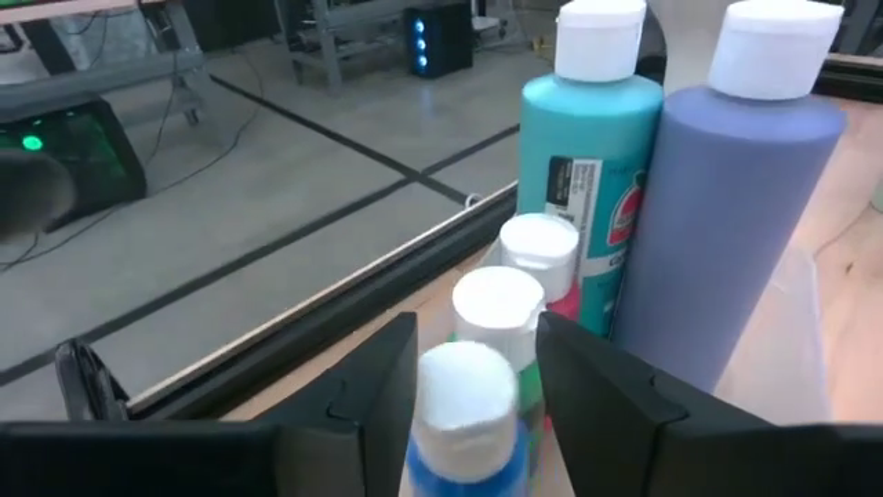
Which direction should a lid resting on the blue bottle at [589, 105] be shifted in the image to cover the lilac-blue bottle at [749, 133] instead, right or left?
right
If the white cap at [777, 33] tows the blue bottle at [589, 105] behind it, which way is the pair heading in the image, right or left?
right
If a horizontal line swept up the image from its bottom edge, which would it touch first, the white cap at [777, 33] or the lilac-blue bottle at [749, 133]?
the lilac-blue bottle
